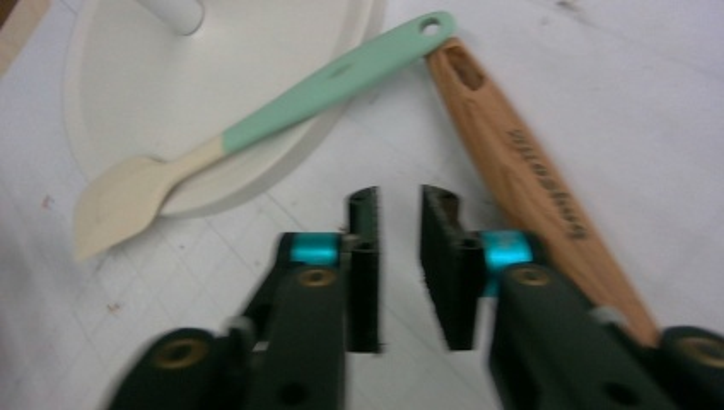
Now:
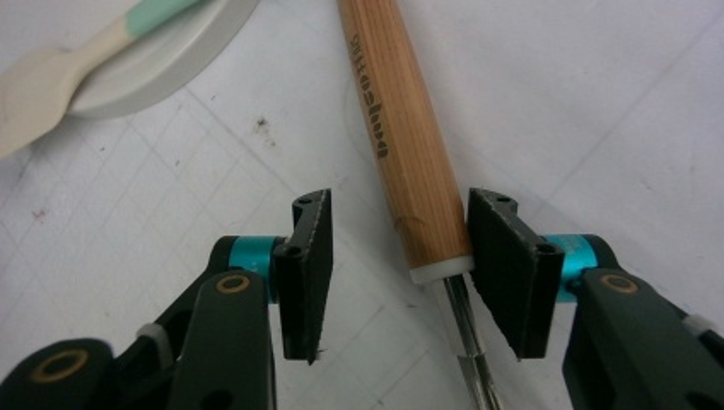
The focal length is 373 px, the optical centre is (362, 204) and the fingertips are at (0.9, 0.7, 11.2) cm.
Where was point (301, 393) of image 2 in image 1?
out of view
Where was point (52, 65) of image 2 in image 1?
[147, 174]
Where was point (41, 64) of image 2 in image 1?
[137, 172]
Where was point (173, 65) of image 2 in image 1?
[259, 176]
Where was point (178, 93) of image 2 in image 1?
[258, 197]
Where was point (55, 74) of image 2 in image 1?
[150, 182]
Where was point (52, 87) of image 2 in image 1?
[146, 194]
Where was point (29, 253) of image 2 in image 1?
[101, 346]
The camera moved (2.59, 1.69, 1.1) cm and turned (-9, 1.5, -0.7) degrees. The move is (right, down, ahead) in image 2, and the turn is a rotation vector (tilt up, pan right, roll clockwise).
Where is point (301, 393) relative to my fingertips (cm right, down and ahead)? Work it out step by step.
In image 1: out of view, so can't triangulate
Estimated depth ≈ 13.0 cm
Right of the camera = (x − centre x) × depth ÷ focal length = (301 − 362) × 13.0 ÷ 373 = -2.1 cm
Down from the camera = (y − centre y) × depth ÷ focal length = (393 − 204) × 13.0 ÷ 373 = 6.6 cm
Offset = (right, down, depth) − fingertips = (-2.1, 6.6, 13.0) − (0.9, 0.7, 11.2) = (-3.0, 5.9, 1.8) cm
Is that point where the fingertips would close? no
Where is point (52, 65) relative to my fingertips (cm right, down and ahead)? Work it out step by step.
In image 1: (147, 174)
Lens distortion: small
Corrected for the turn = (147, 174) rotated by (9, -1.5, 0.7) degrees = (129, 110)
Shift in x = 129 − 52 = 77 px
Pixels from centre = 129 − 362 = -233 px
Depth = (focal length × move right − pixels from centre × move ahead) ÷ shift = (373 × 2.59 − (-233) × 1.1) ÷ 77 = (966.07 − (-256.3)) ÷ 77 = 1222.37 ÷ 77 = 15.9 cm
Right of the camera ≈ -13.4 cm
Down from the camera ≈ -5.9 cm
Offset = (right, down, depth) − fingertips = (-13.4, -5.9, 15.9) − (0.9, 0.7, 11.2) = (-14.3, -6.6, 4.7) cm
Is that point where the fingertips would close? no
